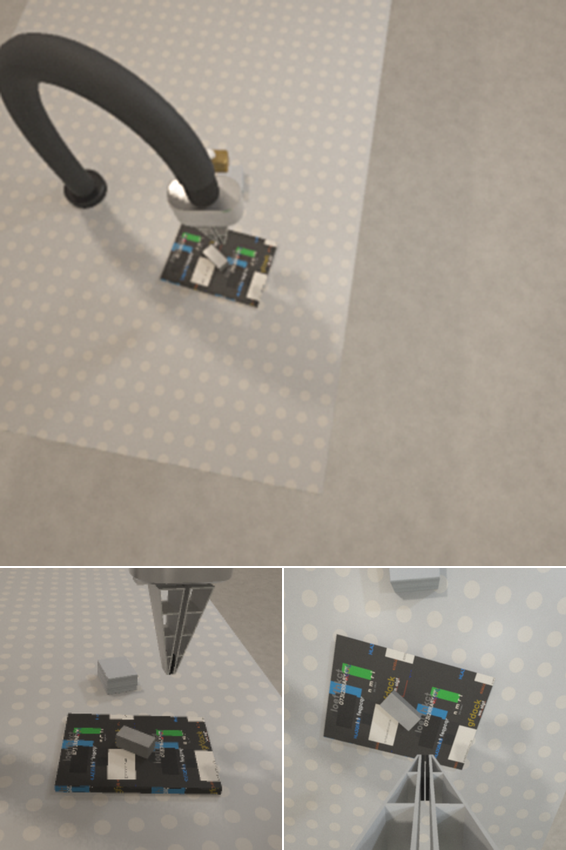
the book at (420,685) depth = 24.0 cm.
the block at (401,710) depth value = 22.7 cm.
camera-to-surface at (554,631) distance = 23.2 cm.
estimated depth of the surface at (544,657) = 24.0 cm.
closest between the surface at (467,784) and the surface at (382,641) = The surface at (382,641).
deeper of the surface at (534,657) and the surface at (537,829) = The surface at (537,829).
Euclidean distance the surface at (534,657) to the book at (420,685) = 15.6 cm.
